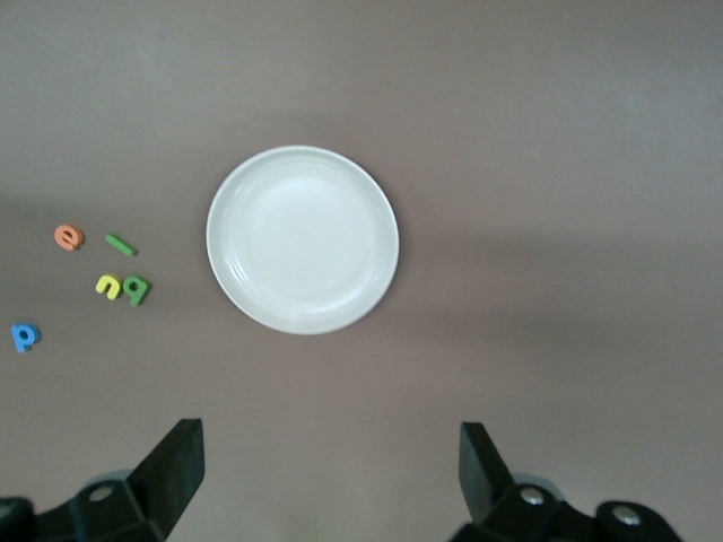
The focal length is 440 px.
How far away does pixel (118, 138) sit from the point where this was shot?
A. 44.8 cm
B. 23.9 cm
A.

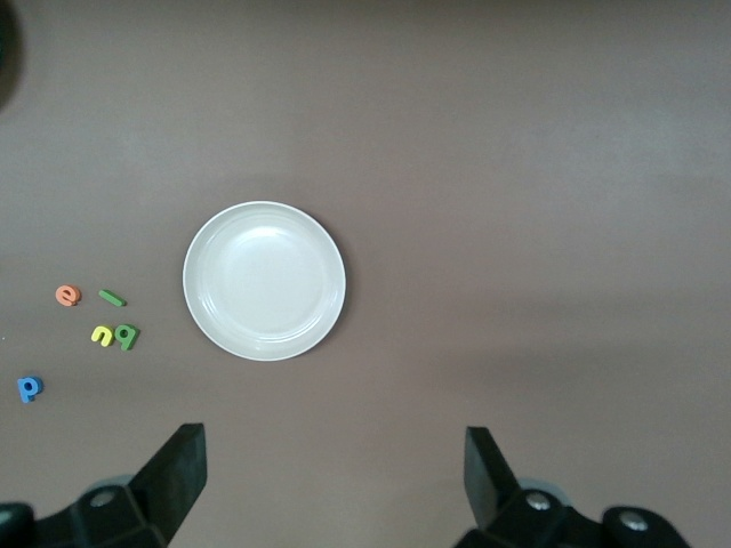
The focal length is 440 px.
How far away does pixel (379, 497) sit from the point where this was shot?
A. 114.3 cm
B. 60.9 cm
B.

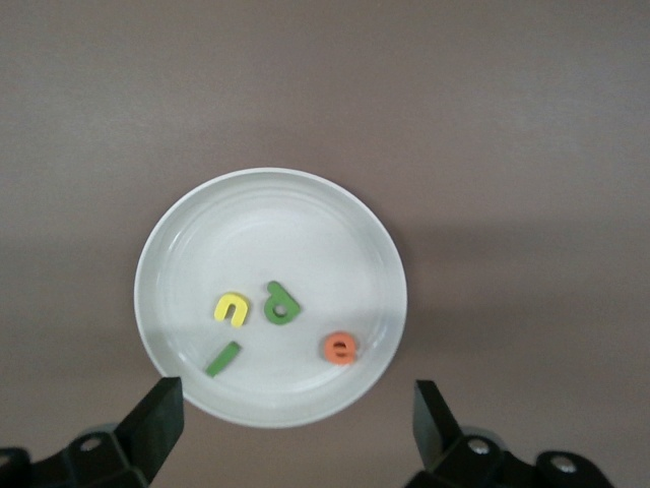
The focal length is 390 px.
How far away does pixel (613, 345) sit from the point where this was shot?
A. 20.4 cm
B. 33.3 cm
B.

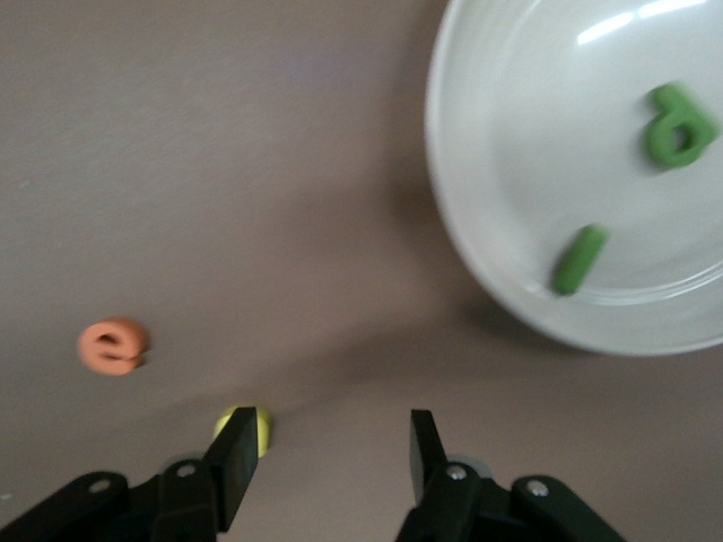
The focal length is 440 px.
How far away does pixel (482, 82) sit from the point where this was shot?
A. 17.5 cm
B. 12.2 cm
A.

